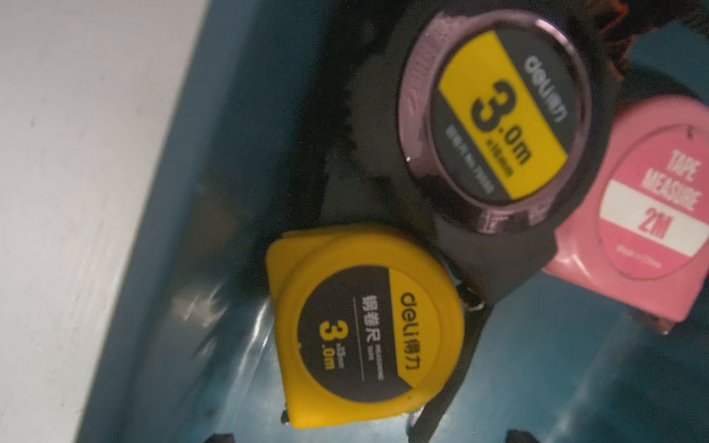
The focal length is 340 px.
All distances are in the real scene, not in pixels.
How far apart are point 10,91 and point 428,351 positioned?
0.140 m

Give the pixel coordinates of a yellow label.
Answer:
[498,120]

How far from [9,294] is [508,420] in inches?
7.61

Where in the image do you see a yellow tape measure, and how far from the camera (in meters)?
(364, 327), 0.081 meters

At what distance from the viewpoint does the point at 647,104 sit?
0.094 metres

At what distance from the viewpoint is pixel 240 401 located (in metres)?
0.127

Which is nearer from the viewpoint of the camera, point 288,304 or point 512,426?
point 288,304

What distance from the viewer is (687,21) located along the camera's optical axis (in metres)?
0.079

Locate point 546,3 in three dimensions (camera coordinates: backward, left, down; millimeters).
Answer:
(-72, -38, -41)

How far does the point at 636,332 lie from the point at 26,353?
0.229 m

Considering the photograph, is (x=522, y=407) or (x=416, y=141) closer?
(x=416, y=141)

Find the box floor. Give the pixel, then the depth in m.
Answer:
[631, 423], 0.127 m

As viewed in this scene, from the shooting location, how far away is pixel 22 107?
0.343 feet

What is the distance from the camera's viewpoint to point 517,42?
73mm

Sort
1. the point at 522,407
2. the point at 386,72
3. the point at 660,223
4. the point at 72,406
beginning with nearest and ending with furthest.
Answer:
the point at 386,72 → the point at 660,223 → the point at 72,406 → the point at 522,407

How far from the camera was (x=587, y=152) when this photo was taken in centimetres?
7.9

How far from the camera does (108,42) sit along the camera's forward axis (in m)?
0.105

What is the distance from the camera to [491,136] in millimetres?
76

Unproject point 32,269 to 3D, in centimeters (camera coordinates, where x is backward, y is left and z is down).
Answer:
(-11.2, 10.8, 1.5)

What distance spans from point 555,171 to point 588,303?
8.7 cm
